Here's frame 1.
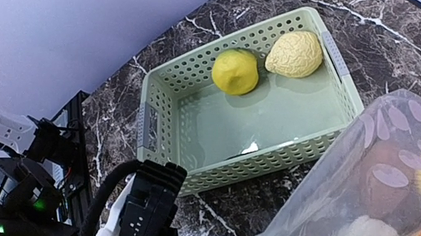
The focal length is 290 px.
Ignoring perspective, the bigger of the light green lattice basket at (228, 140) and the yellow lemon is the light green lattice basket.
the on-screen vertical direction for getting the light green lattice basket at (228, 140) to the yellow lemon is up
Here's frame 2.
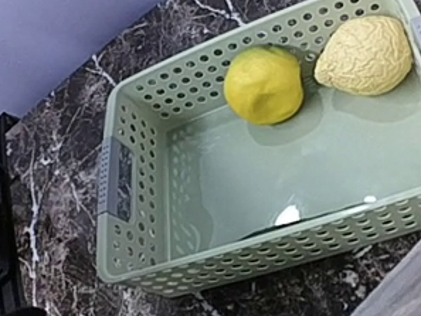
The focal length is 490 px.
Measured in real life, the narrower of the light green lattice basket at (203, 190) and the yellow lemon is the yellow lemon.
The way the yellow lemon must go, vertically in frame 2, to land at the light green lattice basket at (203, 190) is down.
